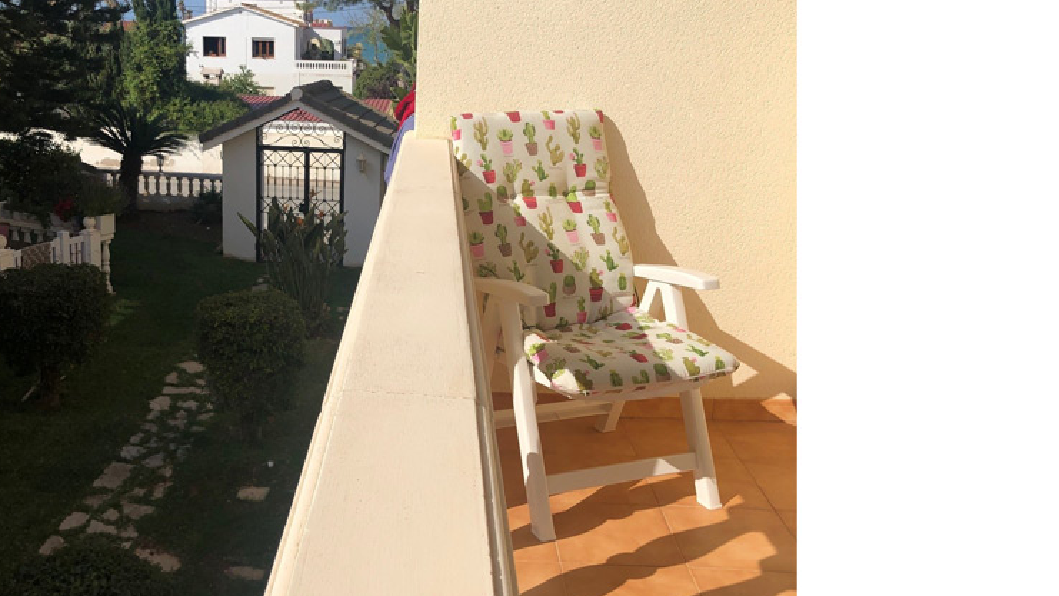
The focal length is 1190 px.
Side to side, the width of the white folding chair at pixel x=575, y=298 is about 0.63 m.
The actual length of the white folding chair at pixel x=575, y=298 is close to 1.16 m.
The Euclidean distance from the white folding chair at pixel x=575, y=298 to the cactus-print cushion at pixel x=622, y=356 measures 0.36 m.
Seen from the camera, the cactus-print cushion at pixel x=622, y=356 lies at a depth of 2.80 m.
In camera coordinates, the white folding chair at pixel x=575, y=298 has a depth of 3.13 m.
